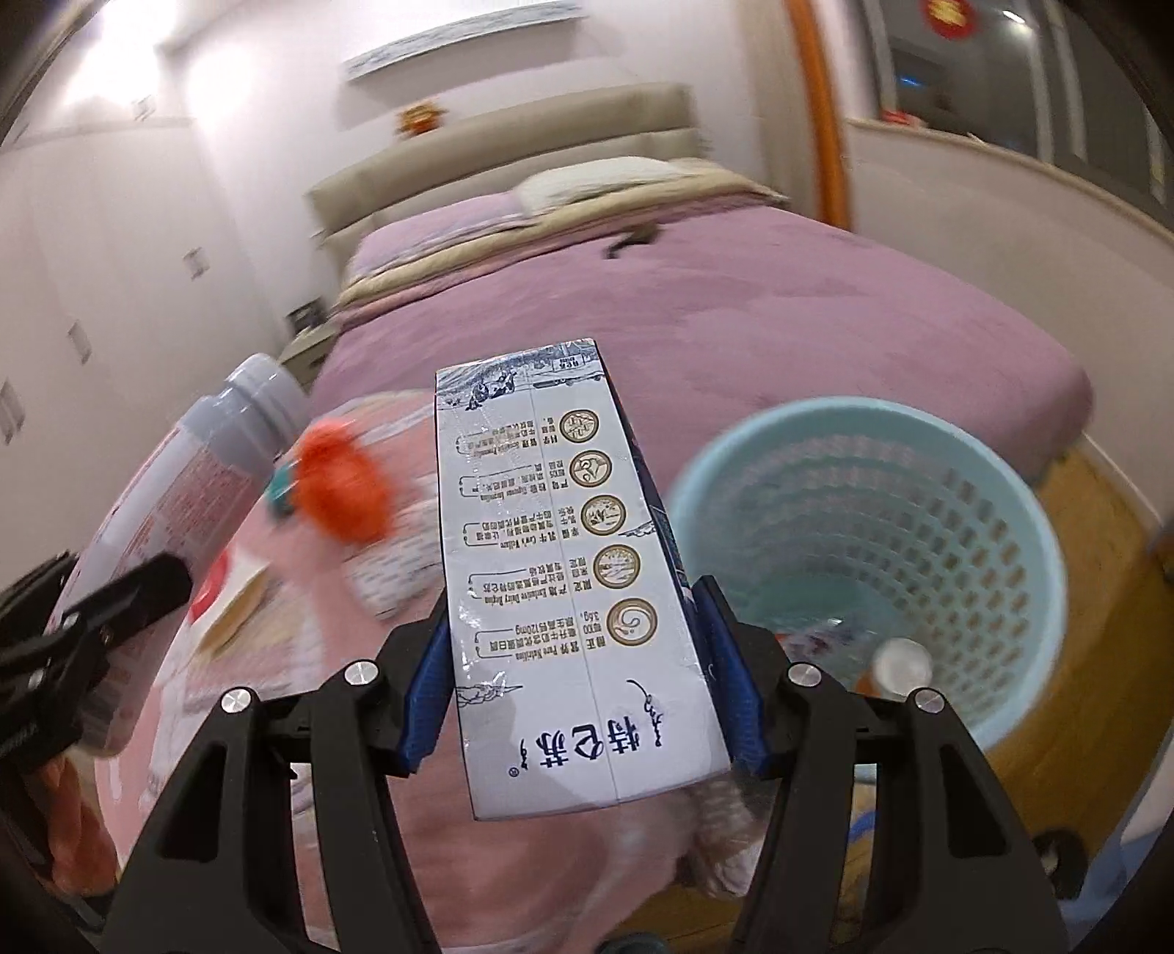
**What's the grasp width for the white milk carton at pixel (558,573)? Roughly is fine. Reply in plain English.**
The physical width of the white milk carton at pixel (558,573) comes out to 55 mm.

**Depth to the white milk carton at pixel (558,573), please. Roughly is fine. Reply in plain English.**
The distance between the lens and the white milk carton at pixel (558,573) is 102 mm.

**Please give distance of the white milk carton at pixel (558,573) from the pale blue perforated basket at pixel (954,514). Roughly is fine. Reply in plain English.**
The distance of the white milk carton at pixel (558,573) from the pale blue perforated basket at pixel (954,514) is about 335 mm.

